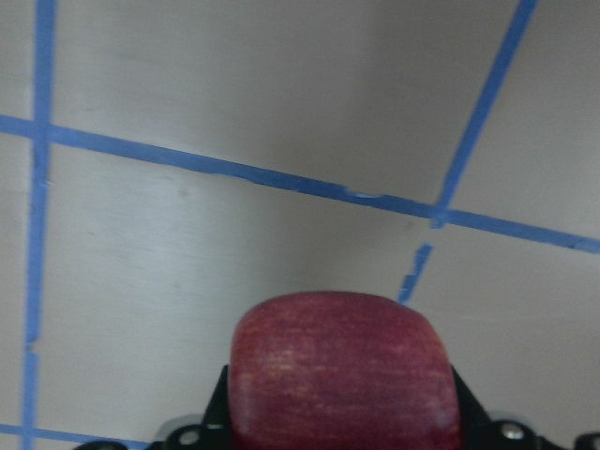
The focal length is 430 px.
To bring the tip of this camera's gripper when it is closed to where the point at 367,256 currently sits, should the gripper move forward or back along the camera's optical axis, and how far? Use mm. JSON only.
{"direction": "forward", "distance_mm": 124}

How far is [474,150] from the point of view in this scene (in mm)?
259

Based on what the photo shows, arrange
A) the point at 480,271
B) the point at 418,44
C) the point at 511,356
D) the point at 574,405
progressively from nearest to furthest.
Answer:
the point at 418,44
the point at 480,271
the point at 511,356
the point at 574,405

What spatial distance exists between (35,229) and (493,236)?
287mm

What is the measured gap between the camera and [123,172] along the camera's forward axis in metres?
0.252

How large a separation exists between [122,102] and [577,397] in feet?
1.289

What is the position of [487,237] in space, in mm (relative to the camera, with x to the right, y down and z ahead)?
(121, 7, 283)

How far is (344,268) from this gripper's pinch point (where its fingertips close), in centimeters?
13.1

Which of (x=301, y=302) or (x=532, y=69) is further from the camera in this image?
(x=532, y=69)

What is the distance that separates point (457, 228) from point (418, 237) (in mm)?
26

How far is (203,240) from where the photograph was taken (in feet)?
0.893

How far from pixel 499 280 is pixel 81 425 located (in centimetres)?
32.3

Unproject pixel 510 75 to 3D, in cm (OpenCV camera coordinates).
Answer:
(11.6, -8.5, 24.3)

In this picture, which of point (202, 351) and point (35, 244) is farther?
point (202, 351)

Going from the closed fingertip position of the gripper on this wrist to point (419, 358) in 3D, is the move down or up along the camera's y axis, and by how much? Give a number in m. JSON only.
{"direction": "up", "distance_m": 0.020}

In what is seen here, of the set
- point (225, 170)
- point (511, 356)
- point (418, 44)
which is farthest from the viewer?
point (511, 356)

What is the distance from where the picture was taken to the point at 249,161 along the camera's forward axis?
0.254m

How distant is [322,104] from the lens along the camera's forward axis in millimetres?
243

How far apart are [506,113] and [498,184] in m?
0.043

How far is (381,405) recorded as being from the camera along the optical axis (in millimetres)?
114

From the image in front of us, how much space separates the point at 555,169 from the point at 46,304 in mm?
334

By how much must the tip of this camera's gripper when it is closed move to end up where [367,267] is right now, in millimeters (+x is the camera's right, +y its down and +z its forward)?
(31, -30, 127)

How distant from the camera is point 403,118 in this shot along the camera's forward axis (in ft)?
0.817

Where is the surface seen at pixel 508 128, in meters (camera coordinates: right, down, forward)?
(0.121, -0.058, 0.255)

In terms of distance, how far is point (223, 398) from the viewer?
0.420ft

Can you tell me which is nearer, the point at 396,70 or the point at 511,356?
the point at 396,70

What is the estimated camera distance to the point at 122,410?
324 millimetres
